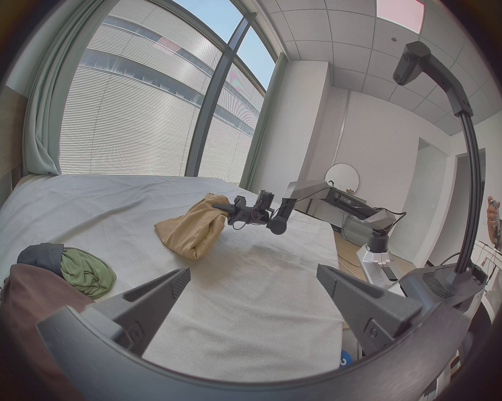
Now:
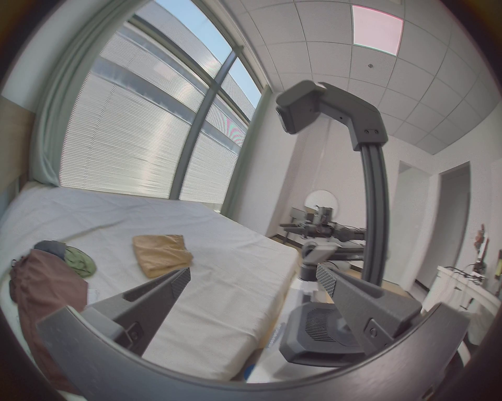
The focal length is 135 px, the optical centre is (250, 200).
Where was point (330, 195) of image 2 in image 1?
[352, 169]
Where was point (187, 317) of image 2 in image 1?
[276, 322]
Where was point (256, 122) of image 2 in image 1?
[272, 93]
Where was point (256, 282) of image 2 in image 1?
[318, 260]
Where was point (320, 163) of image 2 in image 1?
[340, 136]
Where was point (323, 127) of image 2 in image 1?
[342, 100]
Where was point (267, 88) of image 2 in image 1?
[282, 57]
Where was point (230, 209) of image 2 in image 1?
[249, 185]
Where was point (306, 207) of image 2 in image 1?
[326, 182]
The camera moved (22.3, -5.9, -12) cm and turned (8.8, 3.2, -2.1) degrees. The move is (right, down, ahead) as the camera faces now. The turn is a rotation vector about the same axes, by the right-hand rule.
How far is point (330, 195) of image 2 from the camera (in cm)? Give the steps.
Same point in image 1: (352, 169)
Lens distortion: too large to triangulate
Estimated depth ~ 252.0 cm
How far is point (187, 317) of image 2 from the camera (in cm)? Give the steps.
Same point in image 1: (276, 322)
Lens distortion: too large to triangulate
Estimated depth ~ 30.4 cm
